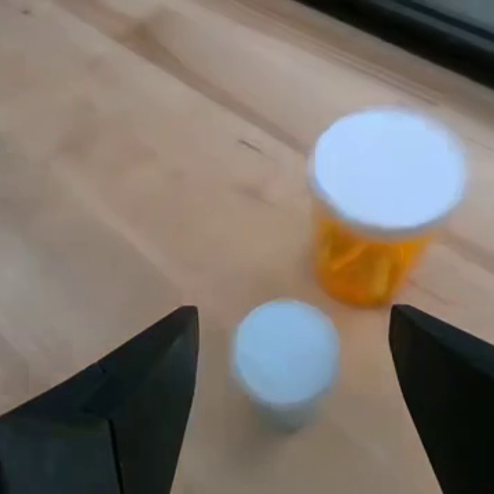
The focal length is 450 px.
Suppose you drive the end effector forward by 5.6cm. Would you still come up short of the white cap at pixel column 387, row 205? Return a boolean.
False

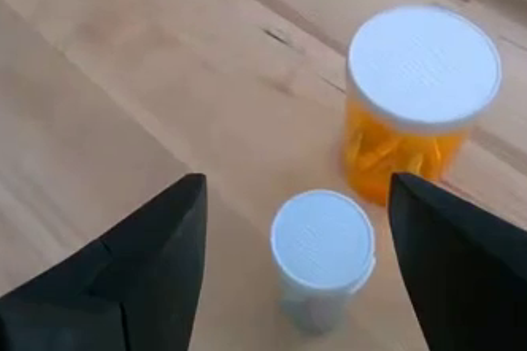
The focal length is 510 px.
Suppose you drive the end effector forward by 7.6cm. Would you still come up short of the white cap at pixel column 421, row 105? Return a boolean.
False

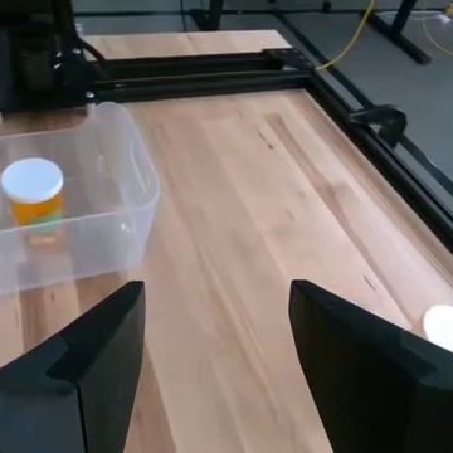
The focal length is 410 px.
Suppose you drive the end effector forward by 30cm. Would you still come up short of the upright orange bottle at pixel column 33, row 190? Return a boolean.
False

